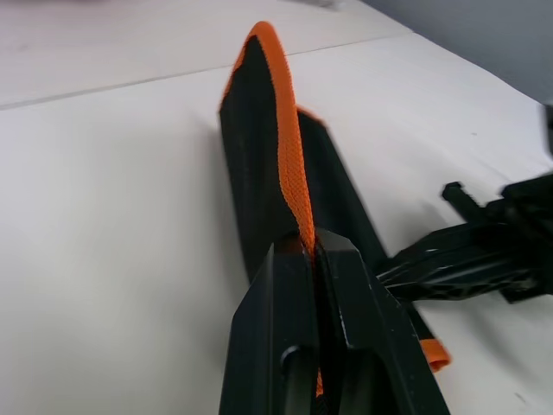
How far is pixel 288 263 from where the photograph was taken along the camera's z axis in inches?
2.81

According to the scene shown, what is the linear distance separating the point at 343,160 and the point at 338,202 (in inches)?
1.89

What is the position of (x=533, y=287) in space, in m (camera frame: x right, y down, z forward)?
(0.131, 0.041, 0.171)

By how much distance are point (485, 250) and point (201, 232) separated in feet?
0.475

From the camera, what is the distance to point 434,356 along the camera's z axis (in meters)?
0.133

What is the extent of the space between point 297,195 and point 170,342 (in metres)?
0.090

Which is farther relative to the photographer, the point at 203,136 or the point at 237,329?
the point at 203,136

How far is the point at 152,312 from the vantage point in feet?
0.480

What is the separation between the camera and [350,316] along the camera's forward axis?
0.060 m

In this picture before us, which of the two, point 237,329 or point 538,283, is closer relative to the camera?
point 237,329

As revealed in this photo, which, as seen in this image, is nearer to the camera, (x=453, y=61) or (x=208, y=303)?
(x=208, y=303)

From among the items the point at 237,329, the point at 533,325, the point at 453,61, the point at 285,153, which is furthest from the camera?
the point at 453,61

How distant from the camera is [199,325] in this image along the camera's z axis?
0.482ft

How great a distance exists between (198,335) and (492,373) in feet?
0.481

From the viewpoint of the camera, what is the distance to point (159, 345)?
5.43 inches

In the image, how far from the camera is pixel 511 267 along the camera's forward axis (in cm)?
16.3

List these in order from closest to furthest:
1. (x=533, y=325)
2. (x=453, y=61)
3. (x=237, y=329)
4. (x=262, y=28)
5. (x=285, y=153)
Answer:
(x=237, y=329), (x=285, y=153), (x=262, y=28), (x=533, y=325), (x=453, y=61)

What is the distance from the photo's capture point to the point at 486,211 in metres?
0.185

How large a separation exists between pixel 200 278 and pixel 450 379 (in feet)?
0.423

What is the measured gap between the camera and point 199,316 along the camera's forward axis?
15.0 centimetres

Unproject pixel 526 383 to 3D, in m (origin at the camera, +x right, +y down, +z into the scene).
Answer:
(0.127, 0.090, 0.170)

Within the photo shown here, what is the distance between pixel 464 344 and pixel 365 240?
7.4 centimetres

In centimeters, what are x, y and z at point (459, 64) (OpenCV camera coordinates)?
(29.9, -23.3, 55.0)
